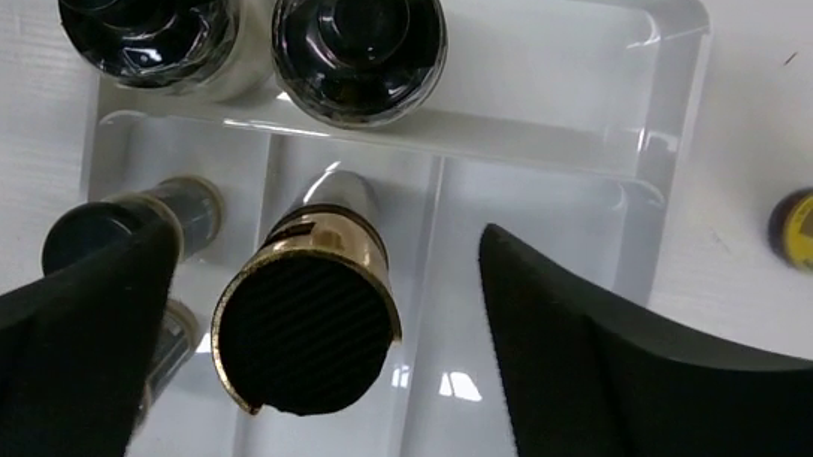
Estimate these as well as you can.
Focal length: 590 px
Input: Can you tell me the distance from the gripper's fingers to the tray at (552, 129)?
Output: 187 millimeters
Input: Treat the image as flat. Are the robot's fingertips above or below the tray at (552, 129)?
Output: below
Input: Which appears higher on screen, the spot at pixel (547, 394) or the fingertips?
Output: the fingertips
